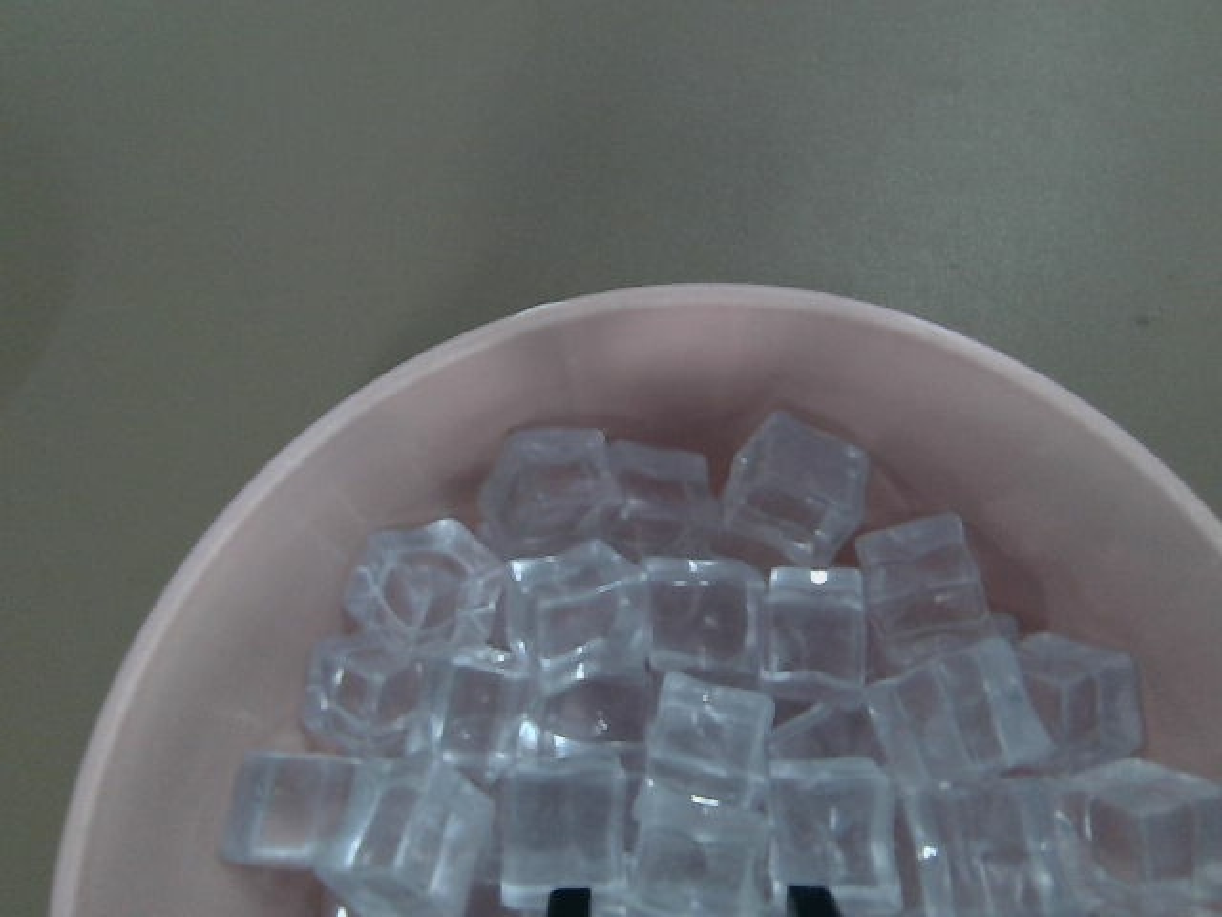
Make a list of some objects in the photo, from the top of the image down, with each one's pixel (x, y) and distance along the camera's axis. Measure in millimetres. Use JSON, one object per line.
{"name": "clear plastic cube", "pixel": [795, 490], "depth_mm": 184}
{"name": "clear plastic cube", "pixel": [548, 490], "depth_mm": 185}
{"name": "clear plastic cube", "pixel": [669, 507], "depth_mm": 189}
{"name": "pink bowl", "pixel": [1077, 530], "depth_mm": 158}
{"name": "clear plastic cube", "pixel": [434, 581], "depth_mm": 183}
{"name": "clear plastic cube", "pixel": [925, 597], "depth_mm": 176}
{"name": "clear plastic cube", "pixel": [583, 610], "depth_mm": 181}
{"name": "clear plastic cube", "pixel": [703, 614], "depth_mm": 183}
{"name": "clear plastic cube", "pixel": [812, 623], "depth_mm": 179}
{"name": "clear plastic cube", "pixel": [365, 694], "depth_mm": 177}
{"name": "clear plastic cube", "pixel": [480, 696], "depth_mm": 176}
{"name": "clear plastic cube", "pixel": [1087, 698], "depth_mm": 160}
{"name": "clear plastic cube", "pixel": [969, 713], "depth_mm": 164}
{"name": "clear plastic cube", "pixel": [707, 742], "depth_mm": 173}
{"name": "clear plastic cube", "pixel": [285, 807], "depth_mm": 168}
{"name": "clear plastic cube", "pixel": [833, 820], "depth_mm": 165}
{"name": "clear plastic cube", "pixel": [564, 820], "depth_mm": 164}
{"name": "clear plastic cube", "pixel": [411, 837], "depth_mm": 162}
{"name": "clear plastic cube", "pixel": [990, 847], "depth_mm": 160}
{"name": "clear plastic cube", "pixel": [690, 858], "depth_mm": 161}

